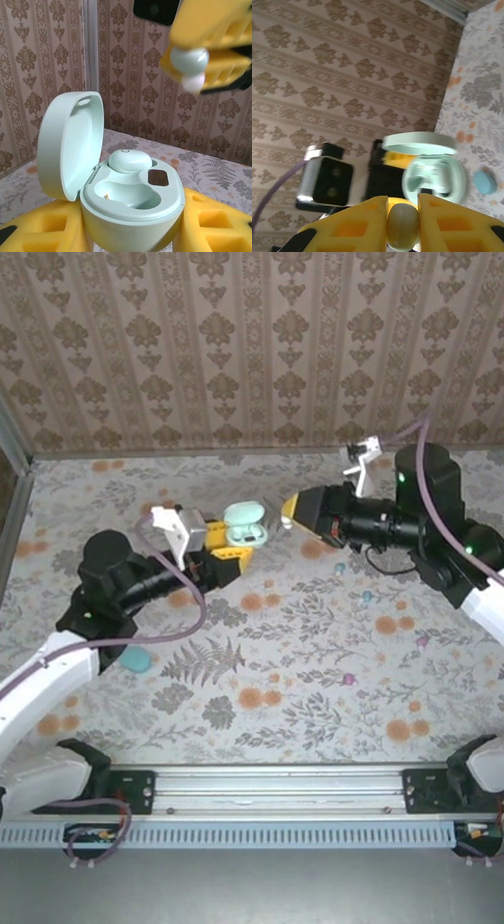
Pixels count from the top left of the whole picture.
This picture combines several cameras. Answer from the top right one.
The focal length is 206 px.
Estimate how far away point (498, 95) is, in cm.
52.4
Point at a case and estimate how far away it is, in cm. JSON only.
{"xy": [435, 178], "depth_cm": 14.6}
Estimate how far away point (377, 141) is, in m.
0.25
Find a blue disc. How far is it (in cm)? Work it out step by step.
Pixel: (484, 183)
Endpoints: (479, 170), (490, 193)
Size in pixels = sqrt((490 - 479)**2 + (193 - 170)**2) = 25 px
Actual size ~ 5.8 cm
Distance = focal length * actual size / size in pixels = 206 * 5.8 / 25 = 47.8 cm
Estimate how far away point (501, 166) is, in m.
0.47
